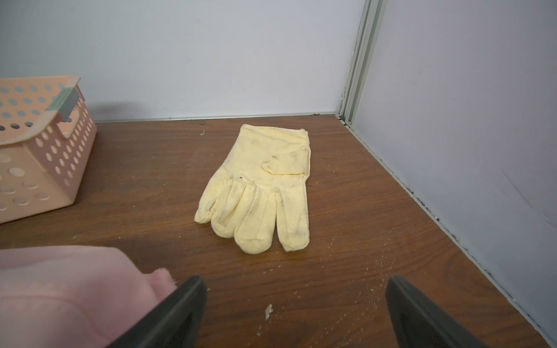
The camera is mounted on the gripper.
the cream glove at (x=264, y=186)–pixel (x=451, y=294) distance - 22.3 centimetres
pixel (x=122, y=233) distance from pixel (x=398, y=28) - 49.4 centimetres
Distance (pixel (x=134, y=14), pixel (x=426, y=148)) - 52.3 centimetres
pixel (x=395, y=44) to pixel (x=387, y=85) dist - 6.4 centimetres
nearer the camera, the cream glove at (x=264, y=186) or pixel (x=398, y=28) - The cream glove at (x=264, y=186)
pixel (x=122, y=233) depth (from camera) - 20.7 centimetres
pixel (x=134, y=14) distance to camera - 32.5 centimetres
